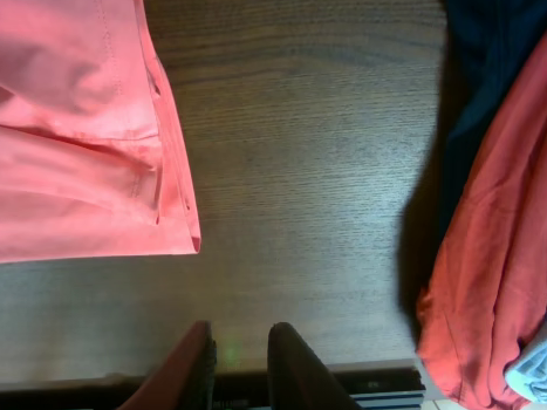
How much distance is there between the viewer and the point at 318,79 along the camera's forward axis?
22.9 centimetres

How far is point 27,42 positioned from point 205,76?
10.3 centimetres

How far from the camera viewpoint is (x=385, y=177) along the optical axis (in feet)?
0.890

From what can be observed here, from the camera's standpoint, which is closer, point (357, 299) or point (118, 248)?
point (118, 248)

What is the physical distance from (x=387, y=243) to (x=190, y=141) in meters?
0.170

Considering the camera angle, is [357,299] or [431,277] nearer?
[431,277]

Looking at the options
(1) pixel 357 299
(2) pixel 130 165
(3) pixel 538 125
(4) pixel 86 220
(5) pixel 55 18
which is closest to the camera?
(5) pixel 55 18

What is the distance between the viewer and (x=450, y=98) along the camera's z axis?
24.2cm

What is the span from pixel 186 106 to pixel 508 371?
1.095 feet

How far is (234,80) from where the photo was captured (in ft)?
0.738

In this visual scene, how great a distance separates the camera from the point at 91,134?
236 mm

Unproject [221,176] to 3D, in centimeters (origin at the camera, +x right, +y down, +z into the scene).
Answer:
(-3.6, -2.0, 26.1)

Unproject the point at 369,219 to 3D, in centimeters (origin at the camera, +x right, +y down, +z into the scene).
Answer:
(7.1, 1.1, 29.1)

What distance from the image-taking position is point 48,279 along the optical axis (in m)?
0.306

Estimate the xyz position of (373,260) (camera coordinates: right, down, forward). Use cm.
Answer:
(7.9, 4.5, 31.5)

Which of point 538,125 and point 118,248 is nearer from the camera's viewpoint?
point 538,125

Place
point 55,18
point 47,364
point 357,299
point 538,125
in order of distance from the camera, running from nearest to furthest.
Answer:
point 55,18, point 538,125, point 357,299, point 47,364

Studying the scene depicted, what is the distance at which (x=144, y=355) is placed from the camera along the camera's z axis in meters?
0.370

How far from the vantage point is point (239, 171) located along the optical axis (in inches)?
10.25

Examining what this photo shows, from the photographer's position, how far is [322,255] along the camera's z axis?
30.8 centimetres

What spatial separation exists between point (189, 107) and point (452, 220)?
0.606 feet

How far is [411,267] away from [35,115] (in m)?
0.300

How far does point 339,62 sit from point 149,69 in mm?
111
